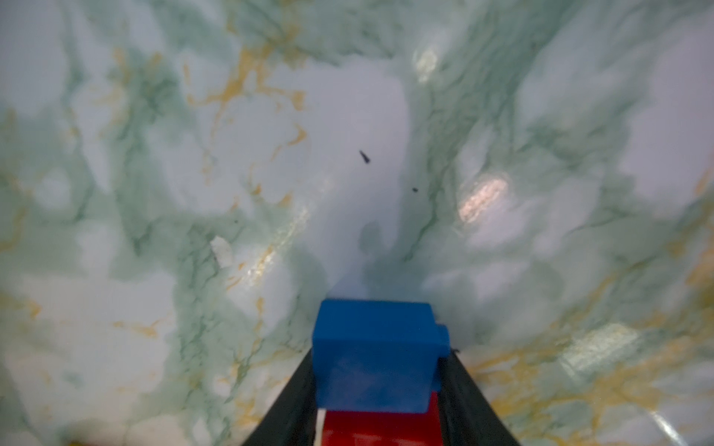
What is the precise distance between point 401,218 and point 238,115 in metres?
0.052

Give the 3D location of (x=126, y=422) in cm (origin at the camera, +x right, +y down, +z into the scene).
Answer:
(-11.8, 9.1, 11.8)

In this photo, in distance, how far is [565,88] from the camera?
0.203ft

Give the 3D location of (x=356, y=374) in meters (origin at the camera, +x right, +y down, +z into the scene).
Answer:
(-0.006, 0.046, 0.078)

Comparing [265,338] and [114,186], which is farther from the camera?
[265,338]

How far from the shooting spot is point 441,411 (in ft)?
0.271

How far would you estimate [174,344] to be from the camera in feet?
0.323

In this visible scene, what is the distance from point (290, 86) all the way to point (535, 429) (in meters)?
0.159

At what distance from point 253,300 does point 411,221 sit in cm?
6.2

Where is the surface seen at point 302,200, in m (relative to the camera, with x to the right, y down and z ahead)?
(-0.022, -0.005, 0.075)

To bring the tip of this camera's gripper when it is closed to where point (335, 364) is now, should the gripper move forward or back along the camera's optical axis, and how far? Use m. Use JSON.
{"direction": "back", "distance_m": 0.018}

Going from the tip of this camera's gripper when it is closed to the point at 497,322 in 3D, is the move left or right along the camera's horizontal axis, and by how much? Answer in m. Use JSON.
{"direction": "right", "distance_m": 0.044}

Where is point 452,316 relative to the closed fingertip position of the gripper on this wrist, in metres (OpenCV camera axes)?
(0.028, -0.018, -0.005)

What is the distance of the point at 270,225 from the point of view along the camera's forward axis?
78mm

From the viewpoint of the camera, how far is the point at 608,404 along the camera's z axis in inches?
4.08

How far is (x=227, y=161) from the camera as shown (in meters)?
0.071

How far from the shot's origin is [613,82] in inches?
2.41

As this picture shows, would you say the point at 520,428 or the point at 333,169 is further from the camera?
the point at 520,428

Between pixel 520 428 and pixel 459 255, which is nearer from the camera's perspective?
pixel 459 255

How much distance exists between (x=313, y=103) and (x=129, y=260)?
81 millimetres

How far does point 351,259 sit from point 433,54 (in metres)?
0.058

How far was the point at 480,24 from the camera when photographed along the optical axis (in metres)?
0.058

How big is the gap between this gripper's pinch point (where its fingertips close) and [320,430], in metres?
0.042

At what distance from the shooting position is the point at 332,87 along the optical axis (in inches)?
2.49

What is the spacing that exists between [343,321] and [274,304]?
2.8 centimetres
